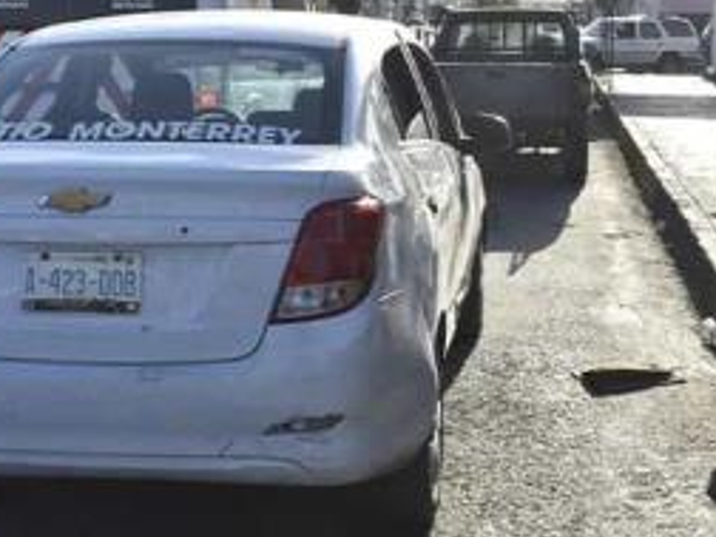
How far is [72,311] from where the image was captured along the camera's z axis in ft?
12.4

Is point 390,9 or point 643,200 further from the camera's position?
point 390,9

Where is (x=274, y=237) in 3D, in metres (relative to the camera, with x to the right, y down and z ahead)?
(-0.21, -0.08, 3.70)

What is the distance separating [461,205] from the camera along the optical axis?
5.92m

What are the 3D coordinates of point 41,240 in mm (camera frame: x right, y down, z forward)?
(-796, -72, 3762)

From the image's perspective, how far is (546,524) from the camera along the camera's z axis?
4.57 metres

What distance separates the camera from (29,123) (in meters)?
4.39

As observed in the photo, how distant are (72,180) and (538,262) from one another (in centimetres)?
603

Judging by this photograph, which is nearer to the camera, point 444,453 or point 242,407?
point 242,407

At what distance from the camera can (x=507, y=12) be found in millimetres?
14329

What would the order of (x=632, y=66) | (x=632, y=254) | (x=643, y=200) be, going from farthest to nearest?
(x=632, y=66), (x=643, y=200), (x=632, y=254)

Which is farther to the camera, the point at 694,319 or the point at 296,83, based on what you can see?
the point at 694,319

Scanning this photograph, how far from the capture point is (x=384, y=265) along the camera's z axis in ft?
12.8

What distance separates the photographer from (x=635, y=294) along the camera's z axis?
8.42 m

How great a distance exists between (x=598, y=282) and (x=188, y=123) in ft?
16.2

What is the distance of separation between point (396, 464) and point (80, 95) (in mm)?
1549

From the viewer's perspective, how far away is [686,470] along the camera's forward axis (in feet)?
16.7

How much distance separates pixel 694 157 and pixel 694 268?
1.46 metres

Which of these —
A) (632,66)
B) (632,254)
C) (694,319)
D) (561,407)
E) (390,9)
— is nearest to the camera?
(561,407)

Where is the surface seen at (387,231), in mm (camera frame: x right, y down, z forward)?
(79, -98, 3922)

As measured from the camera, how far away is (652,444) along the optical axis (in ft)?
17.7

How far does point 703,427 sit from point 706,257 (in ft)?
6.71

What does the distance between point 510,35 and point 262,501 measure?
10.3 meters
